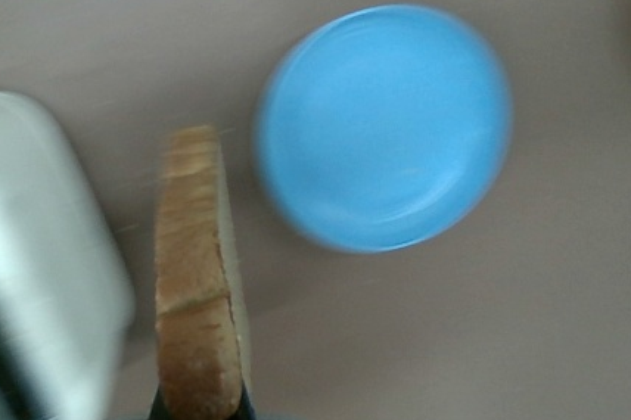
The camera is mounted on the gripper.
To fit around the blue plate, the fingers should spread 8.2 inches.
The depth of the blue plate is 18.7 inches.
